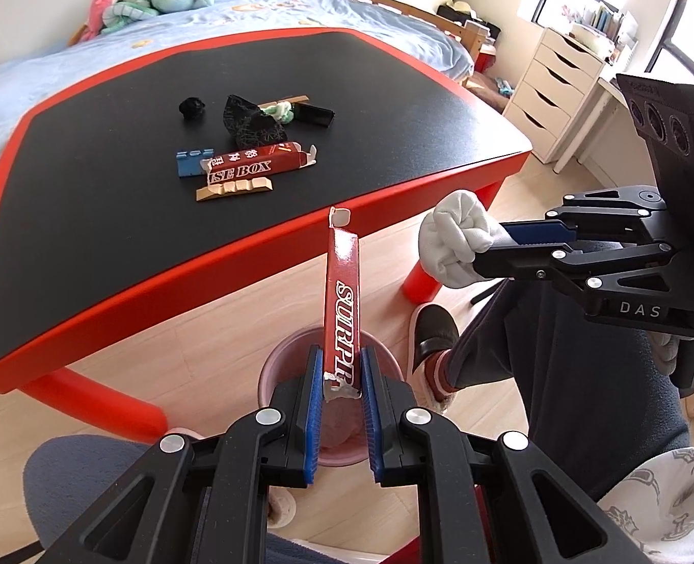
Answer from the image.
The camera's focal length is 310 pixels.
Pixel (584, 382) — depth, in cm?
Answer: Approximately 18.9 cm
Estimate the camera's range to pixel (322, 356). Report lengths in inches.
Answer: Approximately 4.5 in
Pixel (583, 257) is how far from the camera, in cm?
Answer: Approximately 11.4 cm
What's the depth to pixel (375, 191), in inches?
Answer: Approximately 9.8 in
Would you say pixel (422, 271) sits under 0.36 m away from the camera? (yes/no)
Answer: No
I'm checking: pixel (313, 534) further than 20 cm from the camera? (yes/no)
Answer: Yes
